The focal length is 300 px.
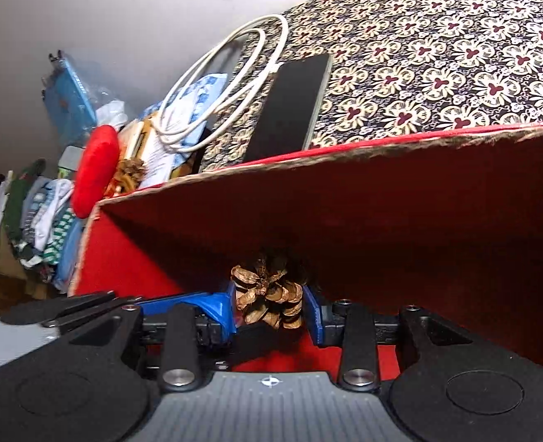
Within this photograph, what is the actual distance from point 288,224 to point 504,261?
4.93 inches

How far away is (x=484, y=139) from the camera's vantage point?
0.064m

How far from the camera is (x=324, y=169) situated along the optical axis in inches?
3.91

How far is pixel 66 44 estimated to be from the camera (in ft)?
1.599

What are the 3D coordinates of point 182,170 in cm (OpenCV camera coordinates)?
(-12.7, -7.2, 42.0)

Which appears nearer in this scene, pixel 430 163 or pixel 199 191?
pixel 430 163

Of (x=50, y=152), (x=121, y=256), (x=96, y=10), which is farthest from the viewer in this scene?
(x=50, y=152)

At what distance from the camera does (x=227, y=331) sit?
0.312 ft

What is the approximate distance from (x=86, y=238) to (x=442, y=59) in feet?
1.044

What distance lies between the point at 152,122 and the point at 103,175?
0.424ft

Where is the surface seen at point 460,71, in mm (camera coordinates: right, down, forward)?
(158, -123, 198)

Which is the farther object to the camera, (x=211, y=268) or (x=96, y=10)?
(x=96, y=10)

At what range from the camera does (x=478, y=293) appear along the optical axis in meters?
0.140

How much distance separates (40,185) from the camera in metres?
0.537

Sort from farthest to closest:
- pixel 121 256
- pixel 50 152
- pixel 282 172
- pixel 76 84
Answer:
1. pixel 50 152
2. pixel 76 84
3. pixel 121 256
4. pixel 282 172

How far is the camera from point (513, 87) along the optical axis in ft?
0.538

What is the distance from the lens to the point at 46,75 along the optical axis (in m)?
0.562

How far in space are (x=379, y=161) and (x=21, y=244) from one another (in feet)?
2.393

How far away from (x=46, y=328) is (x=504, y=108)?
322 mm

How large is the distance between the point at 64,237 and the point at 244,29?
558 mm

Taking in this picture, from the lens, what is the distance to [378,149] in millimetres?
83

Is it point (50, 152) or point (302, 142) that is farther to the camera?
point (50, 152)

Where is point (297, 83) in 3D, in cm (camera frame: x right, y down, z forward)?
(2.6, -14.1, 29.4)
